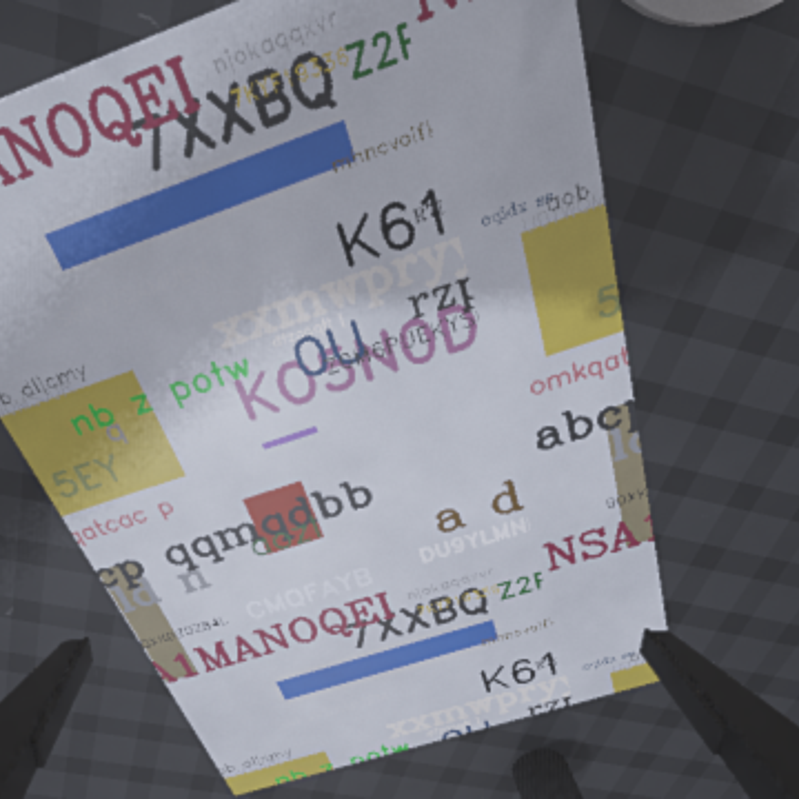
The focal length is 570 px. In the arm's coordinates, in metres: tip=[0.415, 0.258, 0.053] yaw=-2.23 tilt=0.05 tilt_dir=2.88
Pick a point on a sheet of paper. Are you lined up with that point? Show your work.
Sheet of paper: pixel (311, 362)
Where the gripper would land: (333, 415)
Offset right in the image ≈ -0.008 m
Offset up in the image ≈ 0.019 m
Image right, in the arm's axes = (cos(yaw), sin(yaw)) = (cos(-2.23), sin(-2.23)) = (-0.612, -0.790)
Image up, in the arm's axes = (-sin(yaw), cos(yaw)) = (0.790, -0.612)
Move = offset right * image right + offset up * image up = -0.008 * (-0.612, -0.790) + 0.019 * (0.790, -0.612) = (0.020, -0.005) m
Goal = tip + move = (0.415, 0.258) + (0.020, -0.005) = (0.435, 0.253) m
Length of the move = sqrt(0.020^2 + (-0.005)^2) = 0.021 m
Lined up (within 0.02 m)? 0.021 >= 0.02, so no
